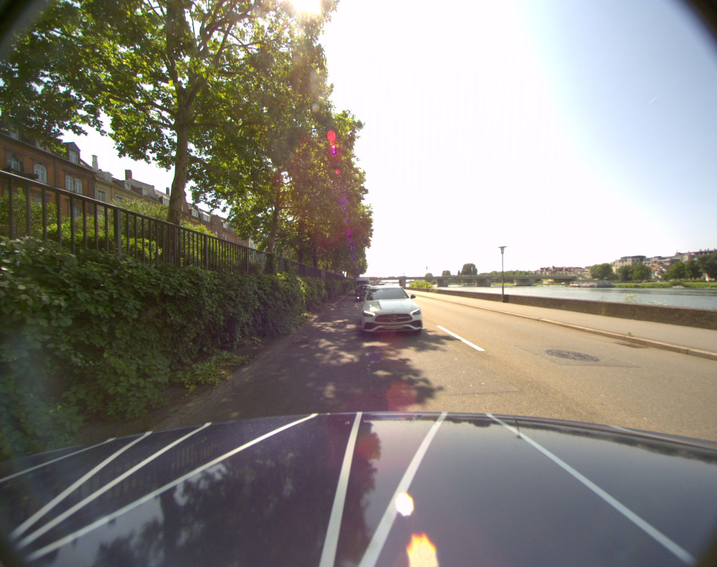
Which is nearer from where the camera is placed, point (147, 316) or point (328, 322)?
point (147, 316)

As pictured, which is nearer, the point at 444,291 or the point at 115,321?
the point at 115,321

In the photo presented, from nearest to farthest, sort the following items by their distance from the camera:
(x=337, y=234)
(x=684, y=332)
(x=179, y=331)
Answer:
(x=179, y=331) → (x=684, y=332) → (x=337, y=234)

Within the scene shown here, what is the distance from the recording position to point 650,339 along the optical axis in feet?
22.8

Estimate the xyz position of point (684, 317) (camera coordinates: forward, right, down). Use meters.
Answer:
(7.82, 10.06, 0.96)

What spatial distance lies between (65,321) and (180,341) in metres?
1.86

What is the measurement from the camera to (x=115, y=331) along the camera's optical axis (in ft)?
10.1

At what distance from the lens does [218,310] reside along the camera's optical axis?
16.3ft

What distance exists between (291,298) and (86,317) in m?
6.41

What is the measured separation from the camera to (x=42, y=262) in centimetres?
246

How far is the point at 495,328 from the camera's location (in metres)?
9.06

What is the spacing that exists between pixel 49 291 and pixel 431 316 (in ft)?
38.4

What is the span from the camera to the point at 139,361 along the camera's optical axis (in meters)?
3.48

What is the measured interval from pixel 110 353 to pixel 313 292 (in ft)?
34.9

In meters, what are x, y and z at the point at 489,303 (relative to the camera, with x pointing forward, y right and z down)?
(18.15, 9.33, 1.23)

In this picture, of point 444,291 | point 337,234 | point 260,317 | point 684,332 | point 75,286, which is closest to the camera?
point 75,286

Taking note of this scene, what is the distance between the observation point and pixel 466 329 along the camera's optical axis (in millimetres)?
8687

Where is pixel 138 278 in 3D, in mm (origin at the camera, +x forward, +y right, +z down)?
(3430, -3018, -99)

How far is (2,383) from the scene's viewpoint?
1945mm

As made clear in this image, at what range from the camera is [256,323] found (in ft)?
22.4

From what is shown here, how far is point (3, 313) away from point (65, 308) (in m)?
0.46

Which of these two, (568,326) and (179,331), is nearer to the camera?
(179,331)

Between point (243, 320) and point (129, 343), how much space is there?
7.94 feet
